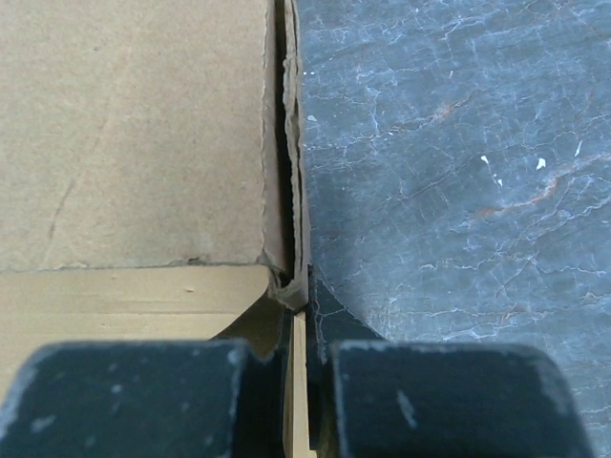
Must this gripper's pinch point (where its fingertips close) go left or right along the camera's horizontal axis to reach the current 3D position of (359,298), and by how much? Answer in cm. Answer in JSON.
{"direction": "right", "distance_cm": 5.0}

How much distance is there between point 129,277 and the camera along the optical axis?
24.4cm

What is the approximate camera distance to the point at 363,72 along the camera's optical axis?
0.352m

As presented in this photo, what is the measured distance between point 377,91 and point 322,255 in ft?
0.532

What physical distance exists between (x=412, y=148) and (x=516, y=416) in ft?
1.085

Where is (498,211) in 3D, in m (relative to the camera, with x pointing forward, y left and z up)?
(0.323, -0.169, 0.017)

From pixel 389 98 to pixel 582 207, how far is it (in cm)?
19.2

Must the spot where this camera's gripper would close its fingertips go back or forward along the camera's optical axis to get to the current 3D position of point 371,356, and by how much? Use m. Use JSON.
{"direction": "back", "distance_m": 0.116}

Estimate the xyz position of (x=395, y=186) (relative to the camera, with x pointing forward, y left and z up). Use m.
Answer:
(0.337, -0.082, 0.039)

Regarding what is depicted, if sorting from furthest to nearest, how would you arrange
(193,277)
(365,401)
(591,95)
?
(591,95)
(193,277)
(365,401)

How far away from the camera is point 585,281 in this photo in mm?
309

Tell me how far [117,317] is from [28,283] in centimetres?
6.7

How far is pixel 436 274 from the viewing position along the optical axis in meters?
0.324

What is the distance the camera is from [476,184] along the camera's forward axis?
1.076 feet

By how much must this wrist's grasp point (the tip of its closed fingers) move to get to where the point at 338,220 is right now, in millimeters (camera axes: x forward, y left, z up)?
(190, -32, 25)

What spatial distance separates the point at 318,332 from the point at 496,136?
0.316 meters

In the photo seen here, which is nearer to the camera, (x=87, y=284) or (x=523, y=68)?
(x=87, y=284)

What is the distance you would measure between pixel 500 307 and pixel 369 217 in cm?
13.5

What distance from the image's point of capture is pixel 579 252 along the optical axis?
0.312 m

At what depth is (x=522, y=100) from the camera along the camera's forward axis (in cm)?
33.1

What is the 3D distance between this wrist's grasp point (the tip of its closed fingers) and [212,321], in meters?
0.114

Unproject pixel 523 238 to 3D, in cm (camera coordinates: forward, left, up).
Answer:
(31.8, -18.8, -0.7)

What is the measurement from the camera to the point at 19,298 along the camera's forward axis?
249 mm

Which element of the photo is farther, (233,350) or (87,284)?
(87,284)

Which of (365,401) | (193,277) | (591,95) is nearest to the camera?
(365,401)

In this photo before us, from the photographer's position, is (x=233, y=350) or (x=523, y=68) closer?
(x=233, y=350)

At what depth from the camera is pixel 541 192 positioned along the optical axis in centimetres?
32.1
